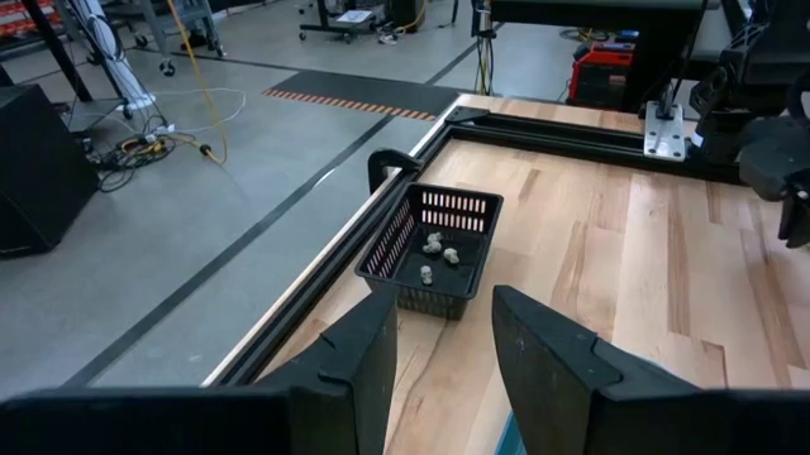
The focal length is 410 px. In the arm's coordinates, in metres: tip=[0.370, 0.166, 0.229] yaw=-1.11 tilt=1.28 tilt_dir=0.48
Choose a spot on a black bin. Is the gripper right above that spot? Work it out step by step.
Black bin: at (453, 212)
Where the gripper would land: below the picture
Offset right in the picture ~ 0.028 m
Offset up in the picture ~ 0.317 m
Picture right, in the arm's axes = (cos(yaw), sin(yaw)) = (cos(-1.11), sin(-1.11)) = (0.445, -0.896)
Picture up, in the arm's axes = (-sin(yaw), cos(yaw)) = (0.896, 0.445)
Move = offset right * picture right + offset up * picture up = 0.028 * (0.445, -0.896) + 0.317 * (0.896, 0.445) = (0.296, 0.116) m
Goal = tip + move = (0.370, 0.166) + (0.296, 0.116) = (0.666, 0.282) m
Distance to move = sqrt(0.296**2 + 0.116**2) = 0.318 m
Lined up (within 0.02 m)? 0.318 >= 0.02, so no
